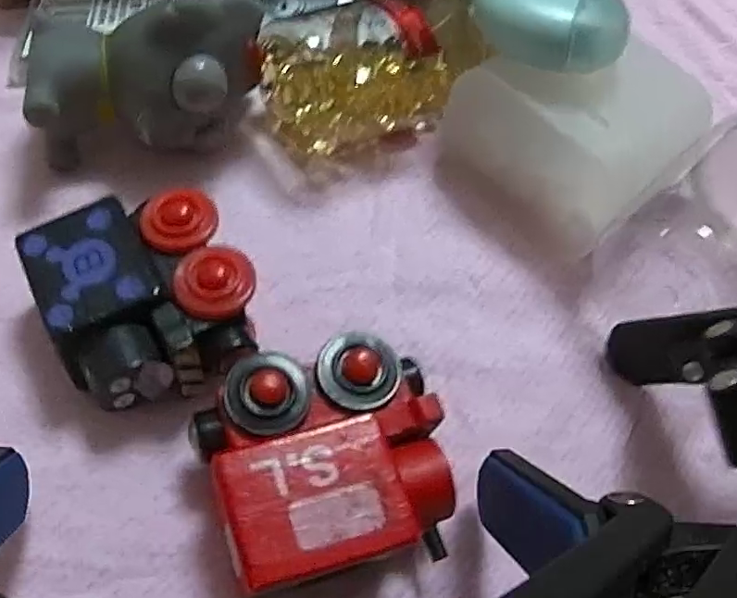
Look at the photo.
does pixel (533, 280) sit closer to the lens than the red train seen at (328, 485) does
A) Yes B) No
B) No

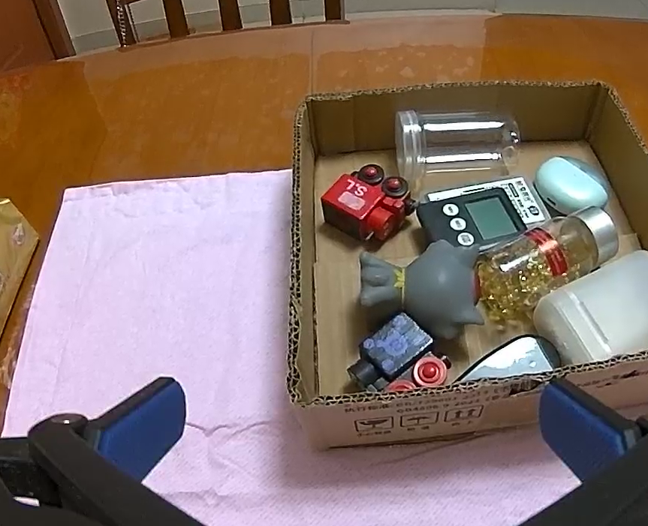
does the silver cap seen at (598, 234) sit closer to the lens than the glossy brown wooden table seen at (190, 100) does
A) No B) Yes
B) Yes

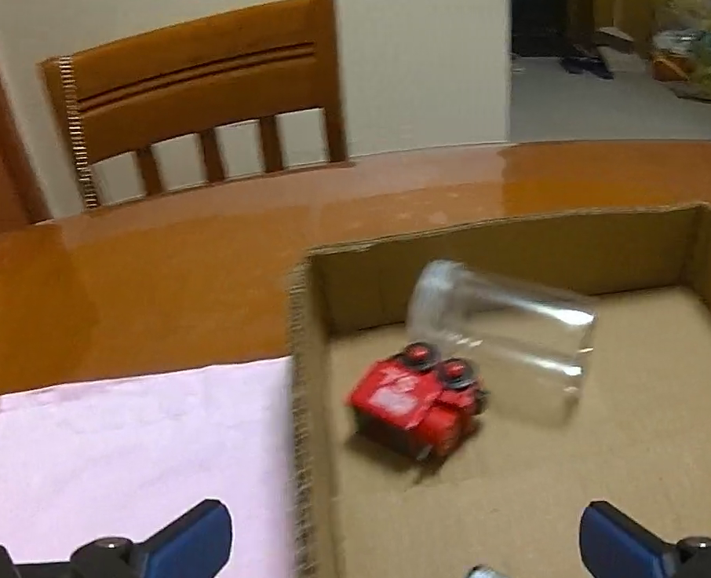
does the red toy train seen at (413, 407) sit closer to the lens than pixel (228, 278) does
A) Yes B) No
A) Yes

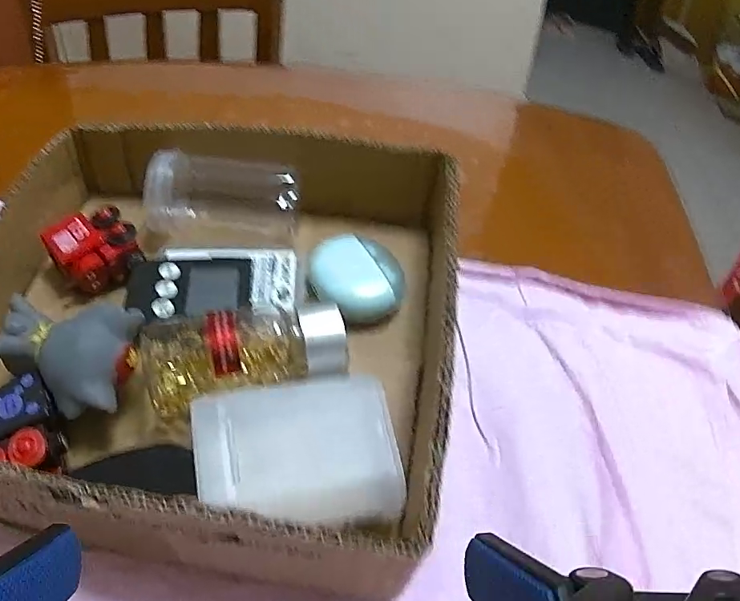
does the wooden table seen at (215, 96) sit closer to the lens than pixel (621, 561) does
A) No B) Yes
A) No

